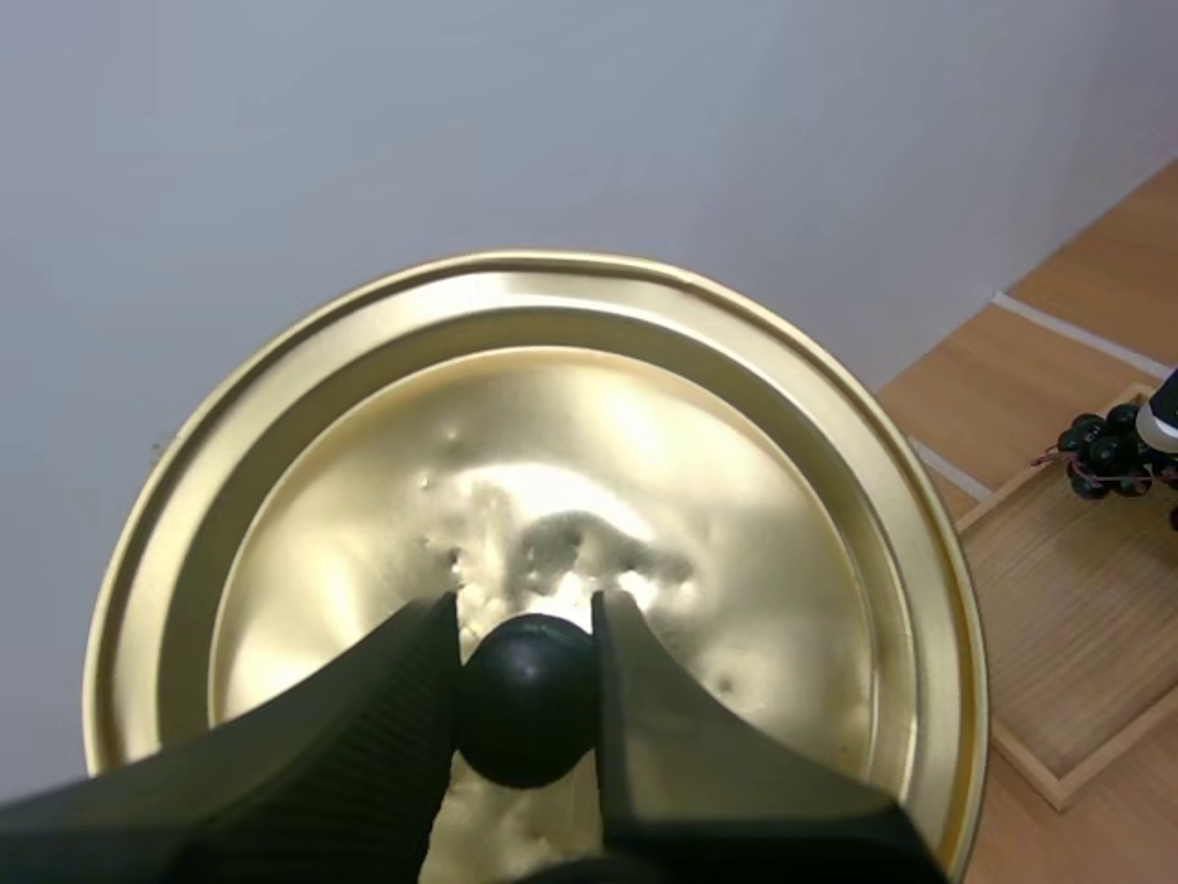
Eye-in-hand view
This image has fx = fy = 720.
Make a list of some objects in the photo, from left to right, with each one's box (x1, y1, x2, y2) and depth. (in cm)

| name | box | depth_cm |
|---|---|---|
| gold metal plate | [85, 252, 987, 882] | 15.2 |
| wooden tray | [959, 464, 1178, 810] | 45.9 |

